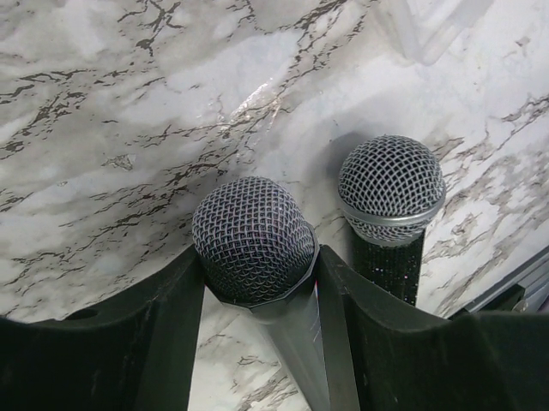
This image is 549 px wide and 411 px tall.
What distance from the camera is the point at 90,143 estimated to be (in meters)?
0.12

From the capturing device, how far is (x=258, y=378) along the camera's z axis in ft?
0.76

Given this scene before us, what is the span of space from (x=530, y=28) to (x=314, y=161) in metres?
0.17

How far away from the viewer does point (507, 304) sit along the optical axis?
394mm

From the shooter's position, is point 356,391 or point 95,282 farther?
point 95,282

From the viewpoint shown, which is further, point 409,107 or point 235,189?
point 409,107

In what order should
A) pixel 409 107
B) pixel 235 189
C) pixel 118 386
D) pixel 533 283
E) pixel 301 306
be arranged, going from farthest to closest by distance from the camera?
pixel 533 283 → pixel 409 107 → pixel 301 306 → pixel 235 189 → pixel 118 386

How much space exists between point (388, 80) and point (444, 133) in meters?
0.07

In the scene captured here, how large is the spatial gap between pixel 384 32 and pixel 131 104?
11.9 cm

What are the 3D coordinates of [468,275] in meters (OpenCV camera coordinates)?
(0.187, 0.064, 0.324)

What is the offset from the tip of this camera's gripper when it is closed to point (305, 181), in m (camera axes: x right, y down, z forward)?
(0.021, -0.033, 0.025)

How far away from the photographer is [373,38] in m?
0.15

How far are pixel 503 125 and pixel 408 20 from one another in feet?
0.43

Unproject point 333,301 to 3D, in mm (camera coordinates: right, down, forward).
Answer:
(16, 27, 97)

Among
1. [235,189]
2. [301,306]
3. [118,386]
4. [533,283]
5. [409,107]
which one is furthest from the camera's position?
[533,283]

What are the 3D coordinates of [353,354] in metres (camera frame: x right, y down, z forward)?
(0.016, 0.031, 0.071)

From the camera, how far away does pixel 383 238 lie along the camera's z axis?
161 mm

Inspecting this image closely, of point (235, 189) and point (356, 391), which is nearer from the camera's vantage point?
point (356, 391)

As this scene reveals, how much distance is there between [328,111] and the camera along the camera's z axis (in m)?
0.16

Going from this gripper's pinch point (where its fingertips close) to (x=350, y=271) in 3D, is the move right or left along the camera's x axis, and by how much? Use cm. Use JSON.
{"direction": "right", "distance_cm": 3.0}

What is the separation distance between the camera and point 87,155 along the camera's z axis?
0.12 m

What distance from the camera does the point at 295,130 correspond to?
0.516ft

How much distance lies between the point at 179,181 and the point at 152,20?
6.0 cm

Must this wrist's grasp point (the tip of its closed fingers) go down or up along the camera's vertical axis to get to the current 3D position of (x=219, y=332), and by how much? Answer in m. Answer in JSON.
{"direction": "down", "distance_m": 0.052}

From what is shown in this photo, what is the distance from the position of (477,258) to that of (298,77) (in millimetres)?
270

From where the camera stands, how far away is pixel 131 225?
0.458ft

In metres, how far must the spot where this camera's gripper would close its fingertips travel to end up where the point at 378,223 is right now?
0.05
